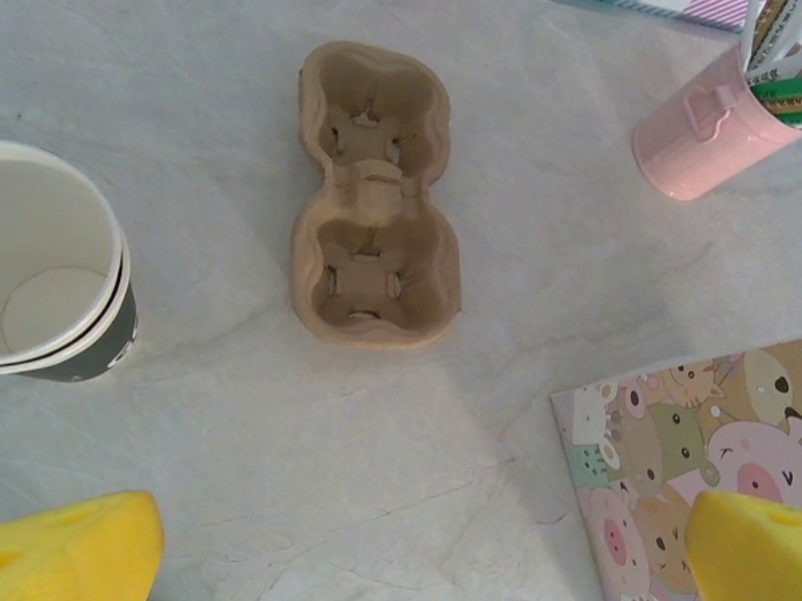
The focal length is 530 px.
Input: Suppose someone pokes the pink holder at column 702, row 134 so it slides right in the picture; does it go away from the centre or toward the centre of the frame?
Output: away from the centre
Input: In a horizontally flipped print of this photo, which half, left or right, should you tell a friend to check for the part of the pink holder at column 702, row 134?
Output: left
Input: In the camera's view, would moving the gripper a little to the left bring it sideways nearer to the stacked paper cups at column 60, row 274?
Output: yes
